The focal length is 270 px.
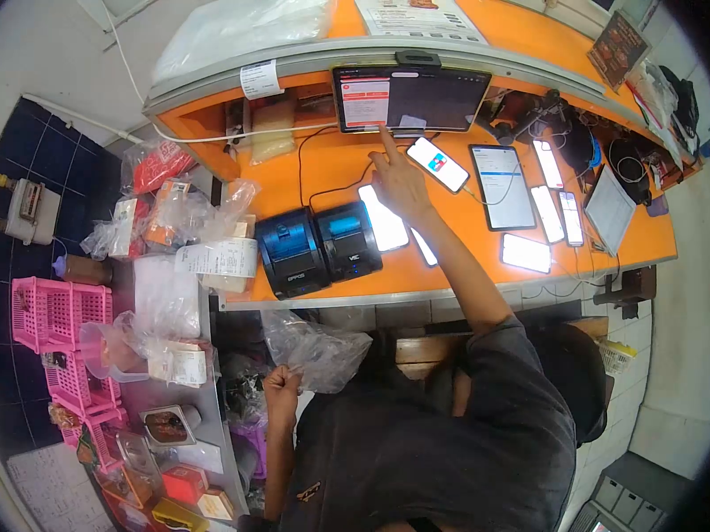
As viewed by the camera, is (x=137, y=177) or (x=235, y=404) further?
(x=235, y=404)

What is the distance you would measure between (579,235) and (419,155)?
542 mm

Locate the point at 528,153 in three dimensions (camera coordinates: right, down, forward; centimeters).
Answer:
(53.4, -33.5, 65.5)

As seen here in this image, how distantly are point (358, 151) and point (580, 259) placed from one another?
71.2cm

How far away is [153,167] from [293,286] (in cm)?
61.8

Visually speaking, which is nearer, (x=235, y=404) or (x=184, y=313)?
(x=184, y=313)

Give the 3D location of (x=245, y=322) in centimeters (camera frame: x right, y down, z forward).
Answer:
(-50.3, 26.2, 117.2)

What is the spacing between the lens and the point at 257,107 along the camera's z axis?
621 mm

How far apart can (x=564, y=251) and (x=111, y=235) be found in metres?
1.295

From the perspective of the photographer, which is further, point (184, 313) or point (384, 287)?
point (384, 287)

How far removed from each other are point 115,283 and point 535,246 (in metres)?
1.236

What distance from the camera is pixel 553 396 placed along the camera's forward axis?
214 mm

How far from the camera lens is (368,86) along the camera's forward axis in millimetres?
355

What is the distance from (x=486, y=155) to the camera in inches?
25.43

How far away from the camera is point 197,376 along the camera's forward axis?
514 millimetres

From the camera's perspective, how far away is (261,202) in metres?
0.625

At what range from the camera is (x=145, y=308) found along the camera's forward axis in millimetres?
581

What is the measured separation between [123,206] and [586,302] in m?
2.505

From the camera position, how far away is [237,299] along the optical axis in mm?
599

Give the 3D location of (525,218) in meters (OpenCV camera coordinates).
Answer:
(0.461, -0.126, 0.624)

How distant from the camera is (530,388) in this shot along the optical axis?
240 mm

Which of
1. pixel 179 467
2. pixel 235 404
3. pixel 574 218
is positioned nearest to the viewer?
pixel 179 467

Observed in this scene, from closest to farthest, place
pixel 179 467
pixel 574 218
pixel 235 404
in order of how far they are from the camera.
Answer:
pixel 179 467 < pixel 574 218 < pixel 235 404
